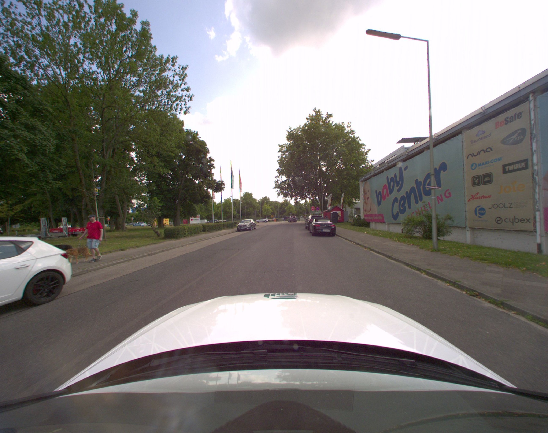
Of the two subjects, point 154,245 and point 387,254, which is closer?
point 387,254

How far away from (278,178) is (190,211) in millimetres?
21116

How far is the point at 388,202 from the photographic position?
2330cm

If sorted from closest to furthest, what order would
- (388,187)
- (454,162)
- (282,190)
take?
(454,162)
(388,187)
(282,190)

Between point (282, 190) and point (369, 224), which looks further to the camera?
point (282, 190)

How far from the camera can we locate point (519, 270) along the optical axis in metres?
5.06

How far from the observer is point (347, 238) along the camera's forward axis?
44.7 ft

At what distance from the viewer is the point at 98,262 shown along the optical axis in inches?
325

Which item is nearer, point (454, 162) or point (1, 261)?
point (1, 261)

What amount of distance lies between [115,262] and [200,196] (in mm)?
29078

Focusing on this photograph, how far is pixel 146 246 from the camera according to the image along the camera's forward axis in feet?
41.8

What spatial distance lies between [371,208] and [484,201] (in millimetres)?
16976

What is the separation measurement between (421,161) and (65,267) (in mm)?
21823

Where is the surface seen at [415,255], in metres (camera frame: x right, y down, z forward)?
(4.86, 1.42, 7.26)

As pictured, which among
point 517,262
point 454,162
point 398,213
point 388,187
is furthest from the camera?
point 388,187

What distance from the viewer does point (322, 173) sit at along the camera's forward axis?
3821 cm

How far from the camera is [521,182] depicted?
9.83 meters

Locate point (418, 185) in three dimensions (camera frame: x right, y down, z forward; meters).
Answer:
(12.16, -2.52, 17.75)

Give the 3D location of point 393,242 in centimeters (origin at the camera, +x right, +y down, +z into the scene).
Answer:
(612, 140, 1081)

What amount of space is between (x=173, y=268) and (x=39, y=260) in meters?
2.97

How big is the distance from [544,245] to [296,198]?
41.4m

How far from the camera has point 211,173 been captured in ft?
117

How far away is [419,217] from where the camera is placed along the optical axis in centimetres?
1214
